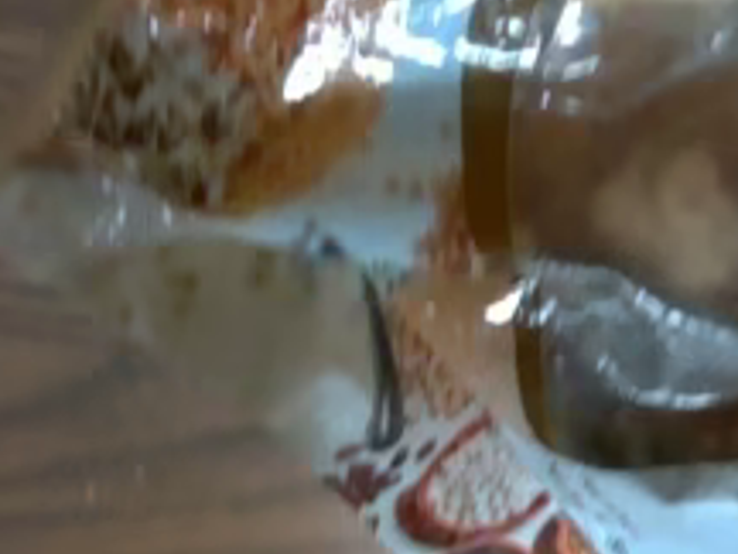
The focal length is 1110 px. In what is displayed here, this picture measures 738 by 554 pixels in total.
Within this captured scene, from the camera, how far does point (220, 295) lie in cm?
9.1

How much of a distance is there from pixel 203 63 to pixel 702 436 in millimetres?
46

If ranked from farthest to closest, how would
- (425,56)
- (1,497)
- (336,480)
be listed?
(1,497) → (336,480) → (425,56)

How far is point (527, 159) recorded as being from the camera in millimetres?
80

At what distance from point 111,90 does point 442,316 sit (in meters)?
0.03

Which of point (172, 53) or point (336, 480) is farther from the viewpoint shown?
point (336, 480)

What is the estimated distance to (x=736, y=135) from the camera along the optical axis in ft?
0.26

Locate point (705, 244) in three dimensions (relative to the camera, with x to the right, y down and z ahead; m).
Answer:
(0.025, -0.003, 0.081)

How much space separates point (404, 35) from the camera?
0.08 metres

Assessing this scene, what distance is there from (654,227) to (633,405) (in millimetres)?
15

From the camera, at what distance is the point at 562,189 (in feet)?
0.27

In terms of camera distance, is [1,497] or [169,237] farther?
[1,497]

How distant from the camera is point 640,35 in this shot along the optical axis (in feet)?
0.25

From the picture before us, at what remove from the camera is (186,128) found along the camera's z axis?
0.08 meters

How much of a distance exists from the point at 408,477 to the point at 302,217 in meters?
0.04

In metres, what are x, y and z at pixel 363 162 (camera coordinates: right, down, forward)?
(0.000, -0.008, 0.081)

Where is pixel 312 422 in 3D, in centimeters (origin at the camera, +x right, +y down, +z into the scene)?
(-0.4, 1.2, 9.9)

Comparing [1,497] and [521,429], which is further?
[1,497]

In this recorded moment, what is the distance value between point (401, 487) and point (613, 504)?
25 mm

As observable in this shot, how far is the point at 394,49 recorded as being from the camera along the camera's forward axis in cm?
7.8

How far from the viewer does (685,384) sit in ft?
0.28

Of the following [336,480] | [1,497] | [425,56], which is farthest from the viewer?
[1,497]
